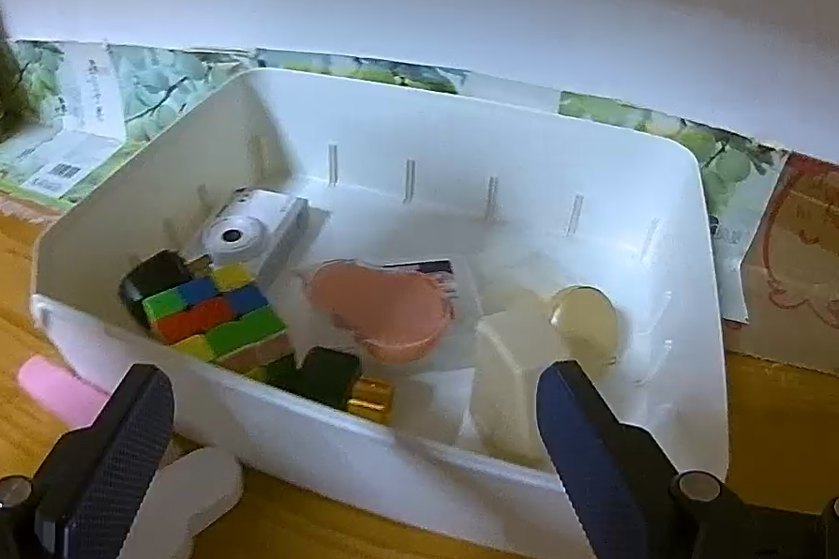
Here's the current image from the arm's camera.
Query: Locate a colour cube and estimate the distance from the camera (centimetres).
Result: [223, 319], 26 cm
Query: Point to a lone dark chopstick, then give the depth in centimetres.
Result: Can't see any lone dark chopstick.
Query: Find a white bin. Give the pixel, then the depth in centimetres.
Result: [678, 211], 30 cm
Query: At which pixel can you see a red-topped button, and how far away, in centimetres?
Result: Red-topped button not visible.
